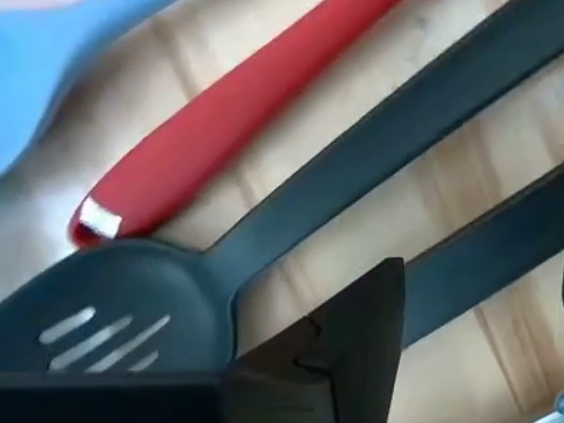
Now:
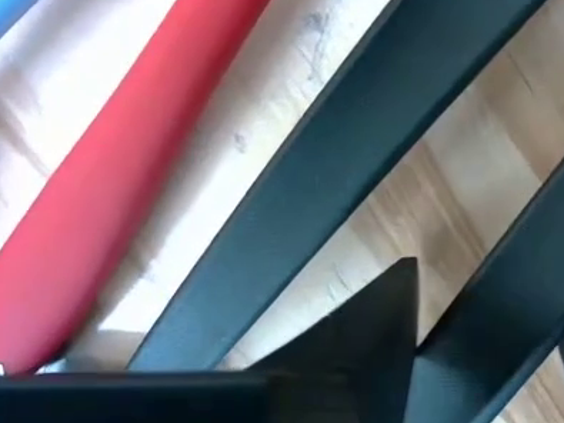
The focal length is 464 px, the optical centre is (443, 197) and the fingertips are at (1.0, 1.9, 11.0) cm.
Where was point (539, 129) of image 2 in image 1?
[559, 128]
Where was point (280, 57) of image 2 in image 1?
[392, 41]
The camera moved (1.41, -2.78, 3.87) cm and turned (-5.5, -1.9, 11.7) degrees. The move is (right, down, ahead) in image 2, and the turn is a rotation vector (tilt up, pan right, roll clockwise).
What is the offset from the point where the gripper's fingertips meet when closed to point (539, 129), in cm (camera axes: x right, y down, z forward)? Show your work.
In image 1: (559, 128)
Lens distortion: small
Without the rotation = (559, 128) rotated by (5.5, 1.9, -11.7) degrees = (557, 57)
Parallax in y = 57 - 129 = -72 px
Pixels from centre = 57 - 197 = -140 px
Depth = (focal length * move down - pixels from centre * move ahead) / parallax = (464 * (-2.78) - (-140) * 3.87) / (-72) = (-1289.92 - (-541.8)) / (-72) = -748.12 / (-72) = 10.4 cm
Right of the camera = (x - centre x) * depth / focal length = (539 - 443) * 10.4 / 464 = 2.2 cm
Down from the camera = (y - centre y) * depth / focal length = (129 - 197) * 10.4 / 464 = -1.5 cm
From the fingertips = (right, down, depth) - fingertips = (2.2, -1.5, 10.4) - (1.0, 1.9, 11.0) = (1.2, -3.4, -0.6) cm
Would the fingertips close on that exact spot? no
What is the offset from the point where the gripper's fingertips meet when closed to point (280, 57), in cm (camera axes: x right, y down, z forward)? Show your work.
In image 1: (392, 41)
Lens distortion: small
Without the rotation = (392, 41) rotated by (5.5, 1.9, -11.7) degrees = (370, 3)
Parallax in x = 370 - 280 = 90 px
Pixels from centre = 370 - 443 = -73 px
Depth = (focal length * move right - pixels from centre * move ahead) / parallax = (464 * 1.41 - (-73) * 3.87) / 90 = (654.24 - (-282.51)) / 90 = 936.75 / 90 = 10.4 cm
Right of the camera = (x - centre x) * depth / focal length = (280 - 443) * 10.4 / 464 = -3.7 cm
Down from the camera = (y - centre y) * depth / focal length = (57 - 197) * 10.4 / 464 = -3.1 cm
From the fingertips = (right, down, depth) - fingertips = (-3.7, -3.1, 10.4) - (1.0, 1.9, 11.0) = (-4.7, -5.0, -0.6) cm
Would the fingertips close on that exact spot? no
